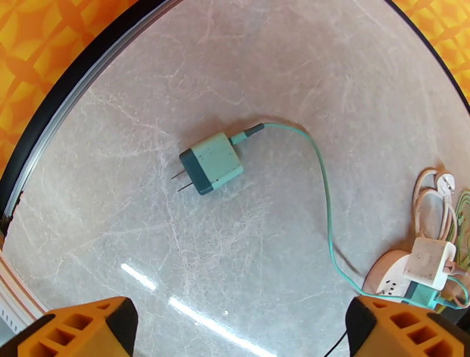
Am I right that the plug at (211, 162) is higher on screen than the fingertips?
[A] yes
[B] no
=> A
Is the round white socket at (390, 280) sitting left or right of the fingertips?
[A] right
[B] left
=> A
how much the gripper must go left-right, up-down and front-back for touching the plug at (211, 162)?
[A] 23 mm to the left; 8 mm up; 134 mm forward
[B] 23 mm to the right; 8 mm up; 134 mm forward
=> A
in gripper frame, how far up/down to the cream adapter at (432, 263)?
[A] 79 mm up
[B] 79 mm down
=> B
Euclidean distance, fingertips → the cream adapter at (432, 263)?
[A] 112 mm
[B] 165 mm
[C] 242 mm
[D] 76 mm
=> C
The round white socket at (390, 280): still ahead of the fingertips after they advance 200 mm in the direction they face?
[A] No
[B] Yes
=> A
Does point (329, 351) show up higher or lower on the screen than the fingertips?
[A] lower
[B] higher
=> A
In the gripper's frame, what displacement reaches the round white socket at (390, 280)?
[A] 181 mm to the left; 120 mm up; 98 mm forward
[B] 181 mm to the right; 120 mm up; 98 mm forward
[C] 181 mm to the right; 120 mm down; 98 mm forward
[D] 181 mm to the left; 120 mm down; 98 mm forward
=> C
